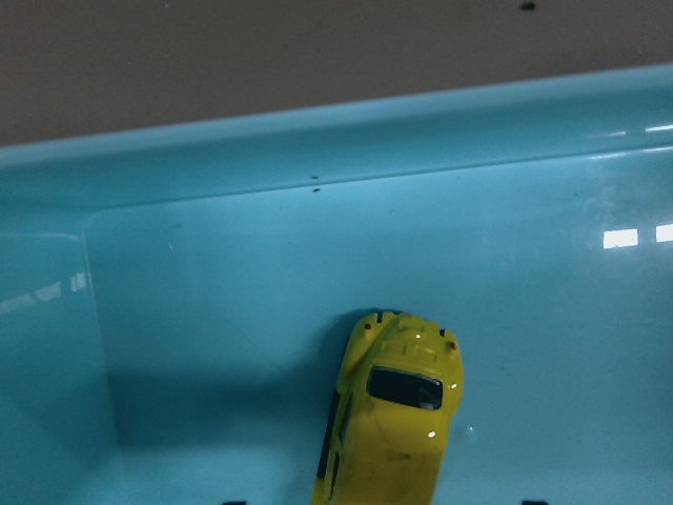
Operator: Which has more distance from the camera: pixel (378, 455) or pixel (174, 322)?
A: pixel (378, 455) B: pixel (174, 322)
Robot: B
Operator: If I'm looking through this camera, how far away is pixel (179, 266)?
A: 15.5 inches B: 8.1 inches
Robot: B
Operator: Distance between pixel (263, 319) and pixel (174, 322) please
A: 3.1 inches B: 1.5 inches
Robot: B
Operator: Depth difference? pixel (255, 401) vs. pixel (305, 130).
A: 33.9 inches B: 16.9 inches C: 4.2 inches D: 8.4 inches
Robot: C
